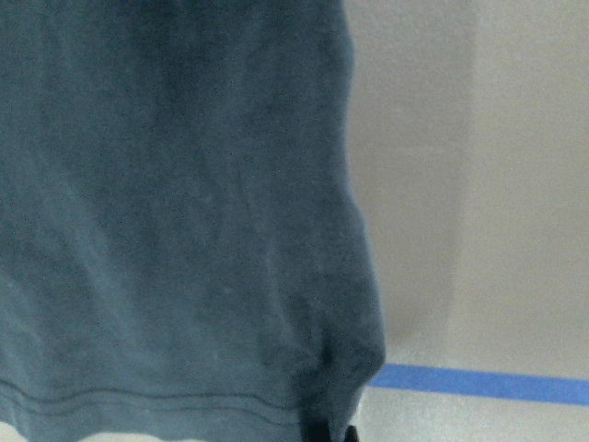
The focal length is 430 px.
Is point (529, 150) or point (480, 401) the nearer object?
point (529, 150)

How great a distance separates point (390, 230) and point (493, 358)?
5.7cm

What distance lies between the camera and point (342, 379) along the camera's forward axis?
146 mm

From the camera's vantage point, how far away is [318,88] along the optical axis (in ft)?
0.413

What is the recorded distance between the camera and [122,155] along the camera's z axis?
0.143 m

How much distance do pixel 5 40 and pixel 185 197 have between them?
0.077 m

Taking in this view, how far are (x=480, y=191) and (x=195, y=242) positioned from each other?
0.095 meters

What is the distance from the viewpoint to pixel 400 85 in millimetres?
125

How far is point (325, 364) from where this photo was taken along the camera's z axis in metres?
0.147

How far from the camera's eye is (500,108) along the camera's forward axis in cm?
12.2

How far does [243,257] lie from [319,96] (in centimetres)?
5.9

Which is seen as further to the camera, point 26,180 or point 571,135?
point 26,180

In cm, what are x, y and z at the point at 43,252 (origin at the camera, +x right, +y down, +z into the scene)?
(-9.5, 1.2, 16.0)

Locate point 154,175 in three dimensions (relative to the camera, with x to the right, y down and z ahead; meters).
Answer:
(-0.048, -0.015, 0.144)

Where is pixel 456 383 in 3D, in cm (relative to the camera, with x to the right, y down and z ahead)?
(5.6, 5.8, 14.9)

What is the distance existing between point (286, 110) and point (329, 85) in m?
0.015

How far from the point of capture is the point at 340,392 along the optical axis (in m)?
0.147

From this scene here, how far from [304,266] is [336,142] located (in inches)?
1.63

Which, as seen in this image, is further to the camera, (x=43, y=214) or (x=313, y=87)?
(x=43, y=214)

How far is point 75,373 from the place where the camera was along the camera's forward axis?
0.556 ft

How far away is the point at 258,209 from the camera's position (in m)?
0.139
